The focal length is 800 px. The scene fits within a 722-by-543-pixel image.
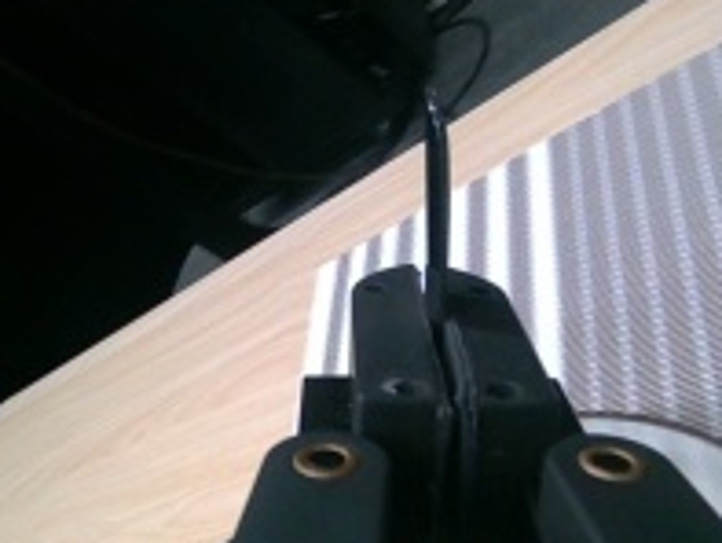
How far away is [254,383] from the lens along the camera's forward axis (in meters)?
0.44

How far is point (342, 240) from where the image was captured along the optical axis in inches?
17.41

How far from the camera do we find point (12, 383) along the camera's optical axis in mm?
1372

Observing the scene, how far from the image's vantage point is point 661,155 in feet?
1.00

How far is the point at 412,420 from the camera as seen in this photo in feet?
0.26

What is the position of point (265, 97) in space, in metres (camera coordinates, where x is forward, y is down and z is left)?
(1.539, -0.337, 0.185)

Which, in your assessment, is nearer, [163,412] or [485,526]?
[485,526]

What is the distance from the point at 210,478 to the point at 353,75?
50.39 inches

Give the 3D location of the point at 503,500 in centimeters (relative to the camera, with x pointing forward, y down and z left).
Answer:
(8.0, 2.3, -1.4)

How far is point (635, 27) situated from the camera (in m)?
0.35

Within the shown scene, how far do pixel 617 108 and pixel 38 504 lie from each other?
1.593 ft

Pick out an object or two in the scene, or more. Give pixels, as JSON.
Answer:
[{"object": "thin dark handle", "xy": [437, 188]}]

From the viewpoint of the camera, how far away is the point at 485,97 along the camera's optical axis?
160.4 cm

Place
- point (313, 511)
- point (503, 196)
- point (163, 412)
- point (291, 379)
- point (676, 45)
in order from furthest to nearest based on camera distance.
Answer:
1. point (163, 412)
2. point (291, 379)
3. point (503, 196)
4. point (676, 45)
5. point (313, 511)

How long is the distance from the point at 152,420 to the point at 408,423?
458mm

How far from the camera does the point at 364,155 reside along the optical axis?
5.488 feet

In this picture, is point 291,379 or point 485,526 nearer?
point 485,526

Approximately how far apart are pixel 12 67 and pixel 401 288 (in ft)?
4.73
